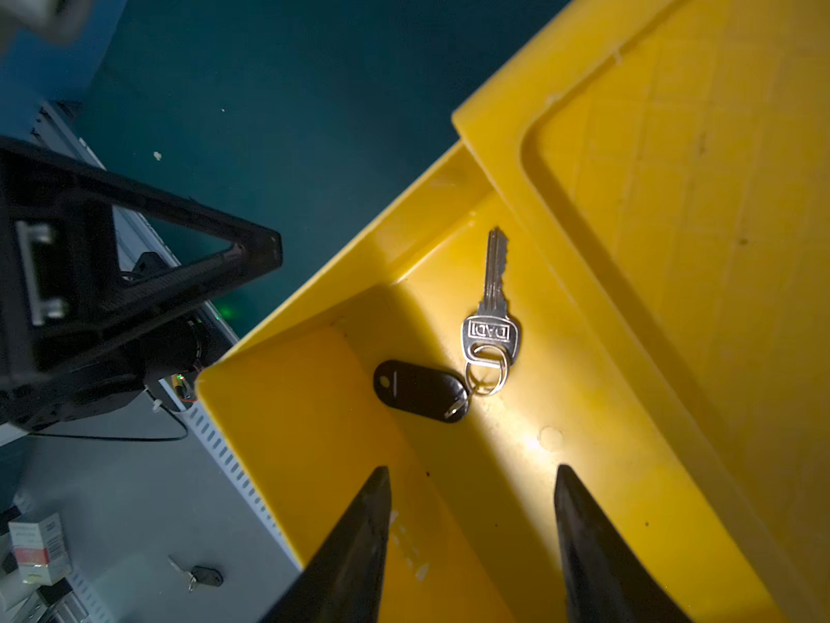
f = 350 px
pre-approach fingertip alignment for the keys seen at [492, 318] = 11 mm to the right / 16 mm up
forward gap from the jaw tips along the gripper's axis to the keys seen at [492, 318] = 63 mm
